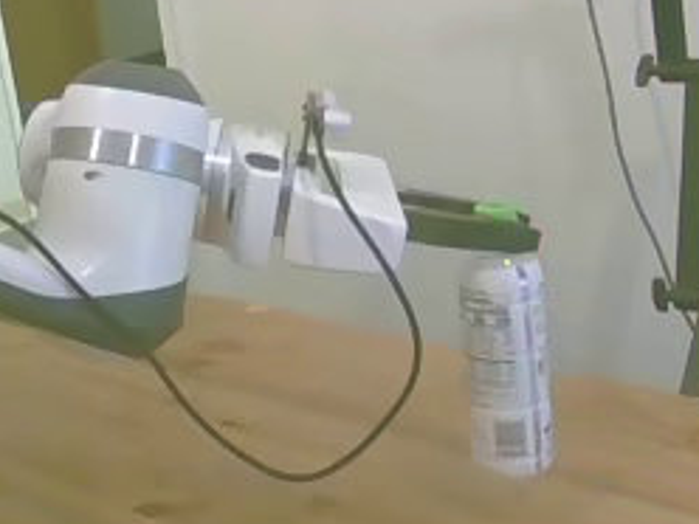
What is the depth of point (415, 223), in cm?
74.2
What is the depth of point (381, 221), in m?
0.675
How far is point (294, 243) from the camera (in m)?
0.688
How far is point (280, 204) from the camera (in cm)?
70.2
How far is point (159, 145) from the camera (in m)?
0.653
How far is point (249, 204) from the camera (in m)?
0.694
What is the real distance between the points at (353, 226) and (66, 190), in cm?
17.5
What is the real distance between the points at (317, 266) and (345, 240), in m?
0.024
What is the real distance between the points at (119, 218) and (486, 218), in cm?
25.7
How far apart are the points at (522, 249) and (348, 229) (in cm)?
14.8
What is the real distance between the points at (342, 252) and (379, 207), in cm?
4.1
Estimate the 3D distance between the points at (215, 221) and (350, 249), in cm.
10.7
